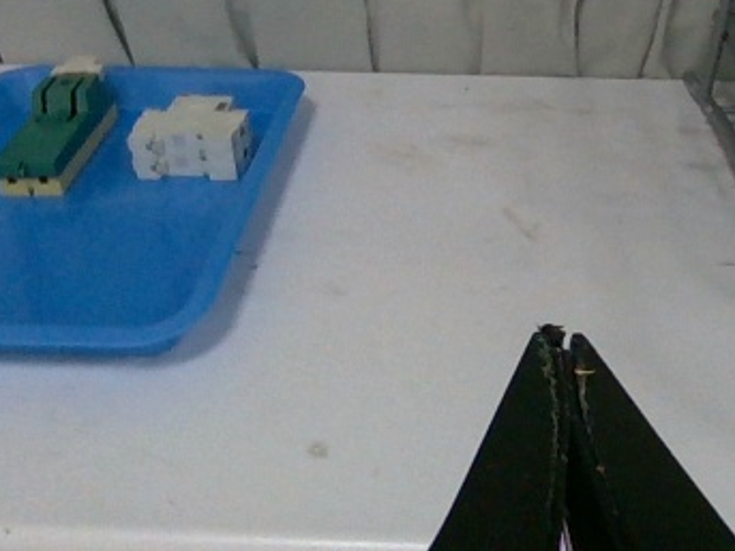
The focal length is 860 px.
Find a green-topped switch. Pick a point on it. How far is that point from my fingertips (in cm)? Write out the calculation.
Where the fingertips would meet: at (543, 332), depth ≈ 10.2 cm
Green-topped switch: at (54, 129), depth ≈ 61.7 cm
Ahead = object depth − fingertip depth = 61.7 − 10.2 = 51.5 cm
Right of the fingertips ≈ -30.9 cm
Down from the fingertips ≈ -3.7 cm
Straight-line distance = √(ahead² + right² + down²) = √(51.5² + (-30.9)² + (-3.7)²) = 60.2 cm
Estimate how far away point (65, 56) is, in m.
0.755
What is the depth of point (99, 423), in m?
0.424
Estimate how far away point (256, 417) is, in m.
0.430
